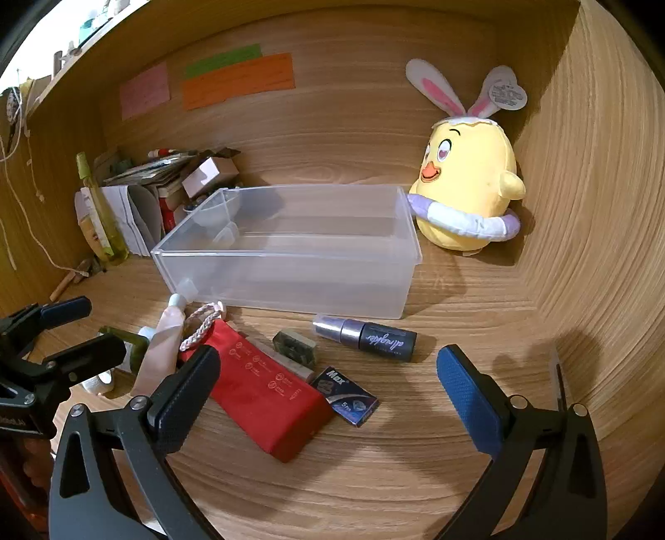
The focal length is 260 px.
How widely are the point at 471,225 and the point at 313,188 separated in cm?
19.9

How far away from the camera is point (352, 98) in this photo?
0.316 m

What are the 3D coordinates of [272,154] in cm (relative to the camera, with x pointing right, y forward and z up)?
(-9.2, 38.9, 20.3)

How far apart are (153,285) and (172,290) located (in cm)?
8.3

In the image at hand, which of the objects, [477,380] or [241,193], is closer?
[477,380]

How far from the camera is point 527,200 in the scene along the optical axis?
0.242 m

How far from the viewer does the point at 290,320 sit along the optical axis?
24.7 cm

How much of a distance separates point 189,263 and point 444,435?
264 millimetres

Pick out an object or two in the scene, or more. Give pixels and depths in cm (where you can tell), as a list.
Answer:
- purple spray bottle (365, 336): 19.9 cm
- pink tube (162, 344): 19.5 cm
- small dark box (347, 394): 17.5 cm
- clear plastic bin (291, 274)
- red pouch (266, 394): 15.9 cm
- white braided bracelet (202, 325)

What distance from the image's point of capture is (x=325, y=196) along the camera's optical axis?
32.5 cm

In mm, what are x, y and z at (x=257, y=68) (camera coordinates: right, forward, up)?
(-110, 293, 324)

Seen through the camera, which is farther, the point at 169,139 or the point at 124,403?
the point at 169,139

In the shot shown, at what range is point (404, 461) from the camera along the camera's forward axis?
0.135 m

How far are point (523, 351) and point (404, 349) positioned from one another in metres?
0.132

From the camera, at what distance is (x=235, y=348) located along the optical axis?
19.6 cm

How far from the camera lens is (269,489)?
0.124 metres

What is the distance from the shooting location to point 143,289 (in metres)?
0.298

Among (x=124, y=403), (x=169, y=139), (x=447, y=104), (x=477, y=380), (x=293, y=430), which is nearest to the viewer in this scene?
(x=477, y=380)
